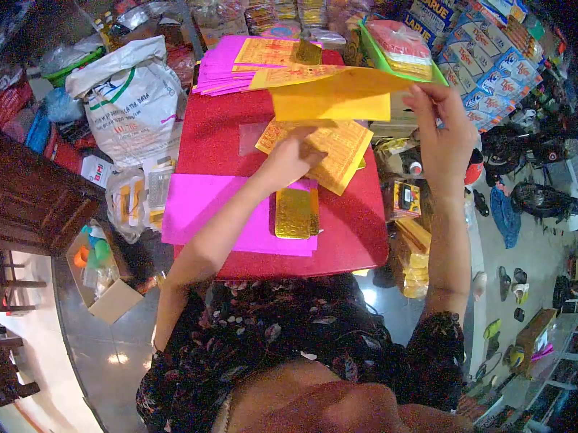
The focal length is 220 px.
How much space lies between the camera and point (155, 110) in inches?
25.77

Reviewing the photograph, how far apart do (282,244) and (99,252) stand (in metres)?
1.015

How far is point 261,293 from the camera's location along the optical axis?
12.27 inches

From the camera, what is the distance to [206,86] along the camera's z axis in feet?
1.471

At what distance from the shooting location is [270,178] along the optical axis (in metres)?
0.355

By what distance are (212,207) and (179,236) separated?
9.1 cm

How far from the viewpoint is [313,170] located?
43.9 cm

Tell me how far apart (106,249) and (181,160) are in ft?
2.585

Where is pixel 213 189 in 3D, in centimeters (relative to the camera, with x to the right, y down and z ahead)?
(-15.2, -5.5, 43.0)

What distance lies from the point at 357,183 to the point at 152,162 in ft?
2.717

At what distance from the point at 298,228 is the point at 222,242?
0.141 m

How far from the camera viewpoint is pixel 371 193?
1.467ft

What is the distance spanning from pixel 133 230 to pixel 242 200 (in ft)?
2.511

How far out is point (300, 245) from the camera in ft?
1.317

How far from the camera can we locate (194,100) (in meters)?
0.460

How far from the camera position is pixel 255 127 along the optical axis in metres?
0.453

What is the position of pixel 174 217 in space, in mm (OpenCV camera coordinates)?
(-231, 1, 411)

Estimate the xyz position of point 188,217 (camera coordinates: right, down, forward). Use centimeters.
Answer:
(-20.1, 0.1, 41.5)

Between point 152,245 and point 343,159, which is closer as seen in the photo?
point 343,159
